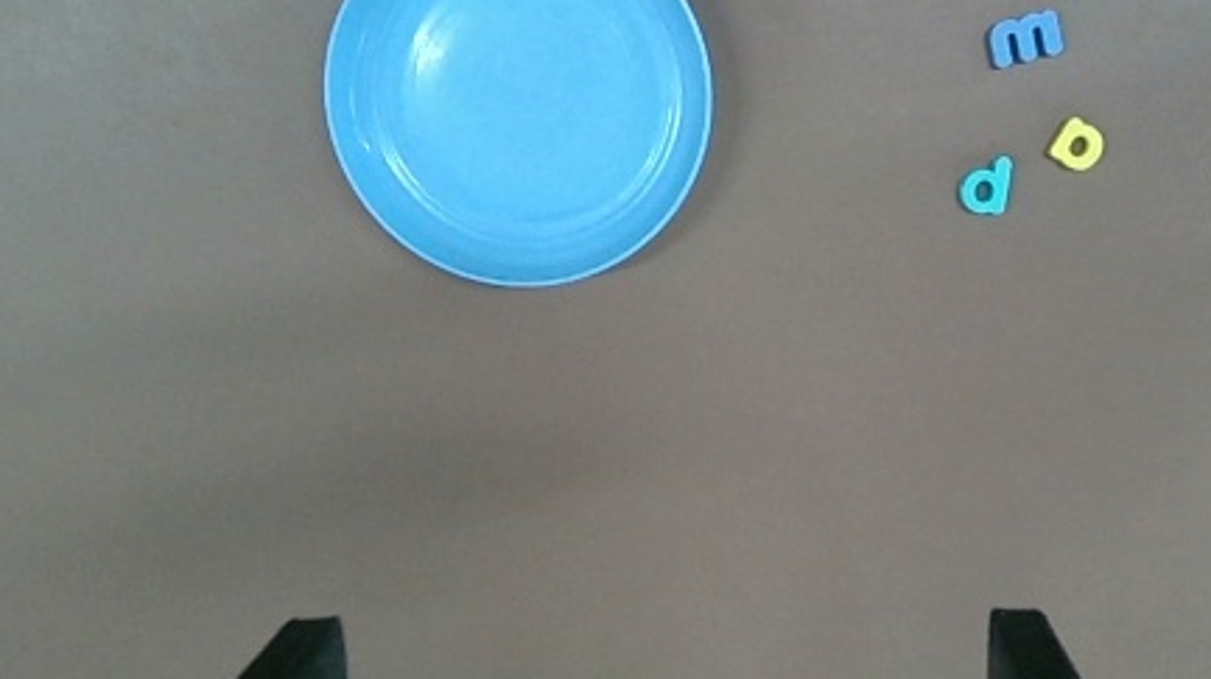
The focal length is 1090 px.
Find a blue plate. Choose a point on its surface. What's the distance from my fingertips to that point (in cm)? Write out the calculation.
Where the fingertips would meet: at (673, 634), depth ≈ 16.4 cm
Blue plate: at (518, 85), depth ≈ 56.7 cm
Forward = object depth - fingertip depth = 56.7 - 16.4 = 40.3 cm
Right of the fingertips ≈ -10.6 cm
Down from the fingertips ≈ -13.5 cm
Total distance = √(forward² + right² + down²) = √(40.3² + (-10.6)² + (-13.5)²) = 43.8 cm
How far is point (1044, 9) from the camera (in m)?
0.572
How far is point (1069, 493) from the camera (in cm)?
62.2
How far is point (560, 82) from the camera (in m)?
0.567
